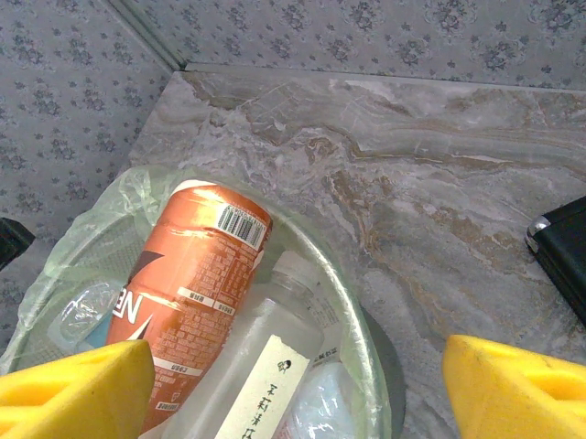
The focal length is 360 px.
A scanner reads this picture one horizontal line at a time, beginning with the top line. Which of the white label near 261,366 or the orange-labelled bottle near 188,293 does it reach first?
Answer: the orange-labelled bottle
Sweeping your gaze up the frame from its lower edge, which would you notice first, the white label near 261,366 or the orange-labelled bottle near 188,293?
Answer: the white label
